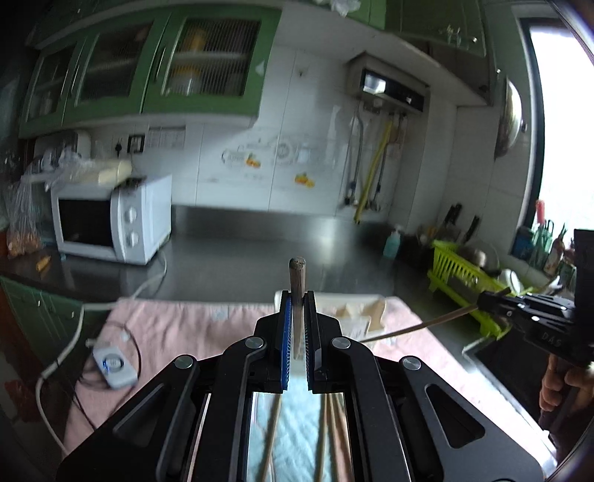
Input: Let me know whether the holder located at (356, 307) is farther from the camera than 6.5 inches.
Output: yes
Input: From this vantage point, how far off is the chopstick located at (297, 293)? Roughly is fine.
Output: About 5 inches from the camera.
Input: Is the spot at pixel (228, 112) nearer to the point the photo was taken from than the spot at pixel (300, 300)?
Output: no
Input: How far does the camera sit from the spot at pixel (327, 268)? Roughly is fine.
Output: 33 inches or so.
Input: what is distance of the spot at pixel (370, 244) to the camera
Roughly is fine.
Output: I'd say 48 inches.
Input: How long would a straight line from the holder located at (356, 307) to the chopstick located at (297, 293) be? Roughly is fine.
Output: Approximately 12 inches.
